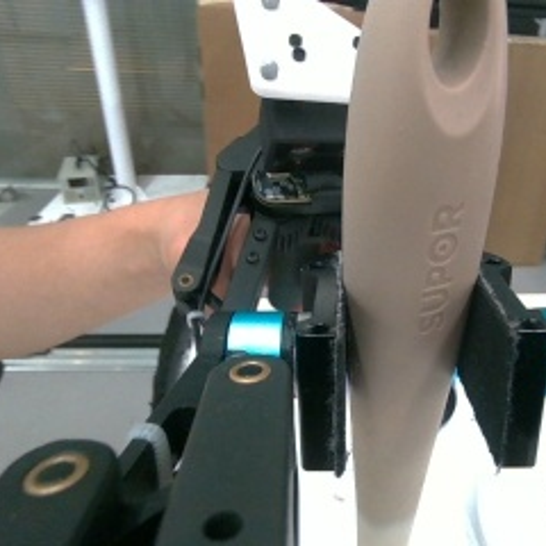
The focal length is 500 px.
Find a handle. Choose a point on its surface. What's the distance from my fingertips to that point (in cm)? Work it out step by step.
Where the fingertips would meet: pixel (388, 301), depth ≈ 11.2 cm
Handle: pixel (426, 119), depth ≈ 6.7 cm
Forward = object depth - fingertip depth = 6.7 - 11.2 = -4.5 cm
Right of the fingertips ≈ 0.2 cm
Down from the fingertips ≈ -2.7 cm
Total distance = √(forward² + right² + down²) = √((-4.5)² + 0.2² + (-2.7)²) = 5.3 cm
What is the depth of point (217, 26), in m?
1.516
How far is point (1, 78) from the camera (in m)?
2.127
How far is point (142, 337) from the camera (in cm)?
152.0
